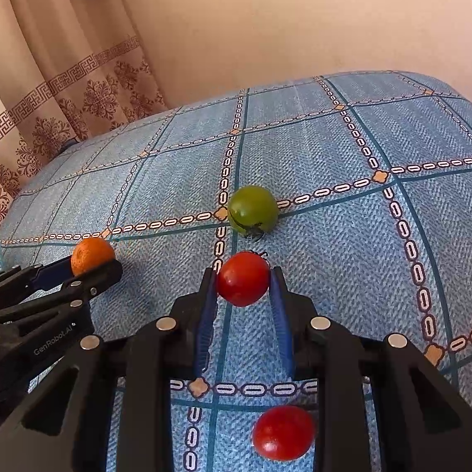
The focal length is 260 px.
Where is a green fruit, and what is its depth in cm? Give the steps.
Position in the image: (253, 206)
Edge pixels: (231, 197), (275, 224)
Size in the image = √((275 - 231)² + (224 - 197)²) = 52 px
Real size ≈ 3.4 cm
Depth = focal length × real size / size in the image = 260 × 3.4 / 52 = 17.0 cm
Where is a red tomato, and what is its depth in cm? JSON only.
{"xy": [244, 274], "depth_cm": 11.1}
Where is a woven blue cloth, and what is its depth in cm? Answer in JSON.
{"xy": [419, 225], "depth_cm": 13.5}
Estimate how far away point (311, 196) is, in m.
0.184
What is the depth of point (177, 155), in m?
0.288
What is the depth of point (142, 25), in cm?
77.4
